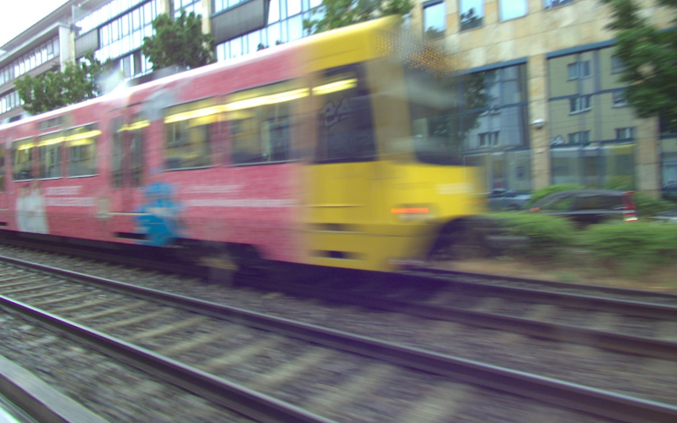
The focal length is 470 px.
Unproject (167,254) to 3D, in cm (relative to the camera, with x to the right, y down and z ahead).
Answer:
(-418, 102, 1122)

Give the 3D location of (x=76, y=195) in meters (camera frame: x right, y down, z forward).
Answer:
(-5.80, -0.33, 9.92)

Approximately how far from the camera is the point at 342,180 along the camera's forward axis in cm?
578

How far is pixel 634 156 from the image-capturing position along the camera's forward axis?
1718cm

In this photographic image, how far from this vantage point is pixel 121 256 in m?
9.84

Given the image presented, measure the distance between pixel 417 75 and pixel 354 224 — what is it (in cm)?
182

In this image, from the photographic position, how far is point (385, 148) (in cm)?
548

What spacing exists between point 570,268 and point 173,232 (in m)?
6.28

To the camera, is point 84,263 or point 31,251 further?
point 31,251

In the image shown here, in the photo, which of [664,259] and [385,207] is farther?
[664,259]

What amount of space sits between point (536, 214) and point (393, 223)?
169 cm

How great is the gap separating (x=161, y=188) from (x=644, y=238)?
7514 millimetres

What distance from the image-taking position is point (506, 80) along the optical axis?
6968 mm

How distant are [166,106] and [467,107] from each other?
17.4 ft

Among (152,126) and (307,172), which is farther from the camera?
(152,126)

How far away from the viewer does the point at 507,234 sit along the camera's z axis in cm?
592

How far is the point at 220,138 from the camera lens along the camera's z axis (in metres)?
10.5

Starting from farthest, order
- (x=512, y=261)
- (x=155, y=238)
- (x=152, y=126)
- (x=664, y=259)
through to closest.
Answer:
(x=155, y=238)
(x=152, y=126)
(x=664, y=259)
(x=512, y=261)

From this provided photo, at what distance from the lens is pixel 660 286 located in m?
6.63

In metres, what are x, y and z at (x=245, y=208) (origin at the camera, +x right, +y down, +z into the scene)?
(-1.36, -0.04, 6.79)

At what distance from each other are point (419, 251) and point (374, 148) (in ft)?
4.10

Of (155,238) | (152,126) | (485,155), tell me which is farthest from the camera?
(155,238)

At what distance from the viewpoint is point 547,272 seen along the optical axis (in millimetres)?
7522
